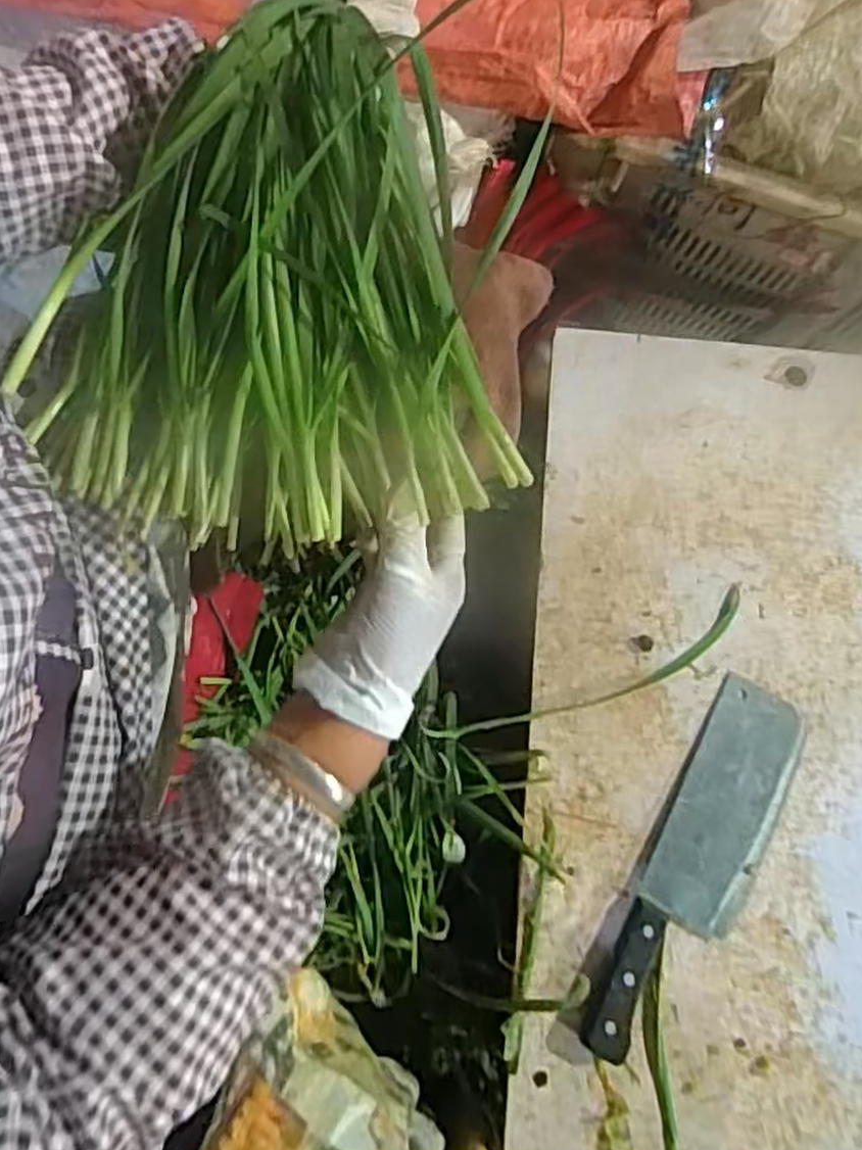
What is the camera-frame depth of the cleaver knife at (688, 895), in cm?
54.7
